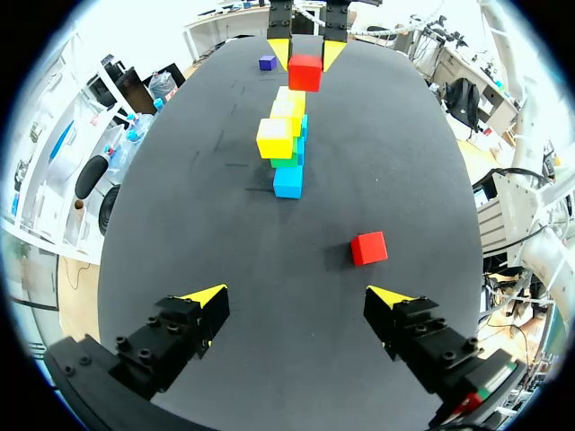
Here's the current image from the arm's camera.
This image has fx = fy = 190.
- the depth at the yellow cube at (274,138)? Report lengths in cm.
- approx. 15.7 cm
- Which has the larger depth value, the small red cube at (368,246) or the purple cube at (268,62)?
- the purple cube
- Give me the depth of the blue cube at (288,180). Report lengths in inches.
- approx. 8.2 in
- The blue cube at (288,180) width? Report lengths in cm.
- approx. 3.2 cm
